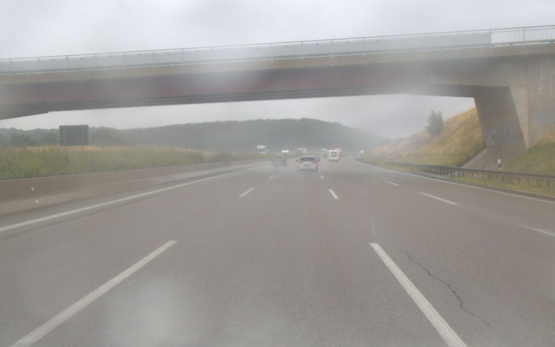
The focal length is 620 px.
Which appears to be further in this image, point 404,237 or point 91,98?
point 91,98

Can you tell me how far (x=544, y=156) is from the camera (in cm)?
3724

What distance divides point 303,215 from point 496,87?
34284 millimetres

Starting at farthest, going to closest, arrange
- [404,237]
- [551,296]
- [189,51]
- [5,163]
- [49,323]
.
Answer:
[189,51] → [5,163] → [404,237] → [551,296] → [49,323]

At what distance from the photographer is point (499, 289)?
272 inches

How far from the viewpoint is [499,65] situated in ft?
143

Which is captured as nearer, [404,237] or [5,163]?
[404,237]

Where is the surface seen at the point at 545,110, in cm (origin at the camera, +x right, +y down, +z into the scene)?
(1906, -425, 4271)

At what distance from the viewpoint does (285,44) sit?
45115mm

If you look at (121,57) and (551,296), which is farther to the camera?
(121,57)

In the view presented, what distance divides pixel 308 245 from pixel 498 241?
3.56 metres

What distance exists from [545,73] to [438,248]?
37230 millimetres

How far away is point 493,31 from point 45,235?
37669mm

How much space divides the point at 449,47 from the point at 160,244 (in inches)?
1443

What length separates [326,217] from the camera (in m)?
14.9

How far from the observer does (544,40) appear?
44.0m

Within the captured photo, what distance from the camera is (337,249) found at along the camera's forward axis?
9.87m

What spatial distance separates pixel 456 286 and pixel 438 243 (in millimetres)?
3805

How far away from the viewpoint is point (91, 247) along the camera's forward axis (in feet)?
34.0

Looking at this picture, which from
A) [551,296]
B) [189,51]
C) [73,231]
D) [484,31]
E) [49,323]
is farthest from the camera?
[189,51]

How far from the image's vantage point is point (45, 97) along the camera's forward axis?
4940 cm

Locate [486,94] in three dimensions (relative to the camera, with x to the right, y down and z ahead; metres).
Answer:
(17.20, -6.15, 49.64)

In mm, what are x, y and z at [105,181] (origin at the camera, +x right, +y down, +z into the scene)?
(-6283, 267, 23085)
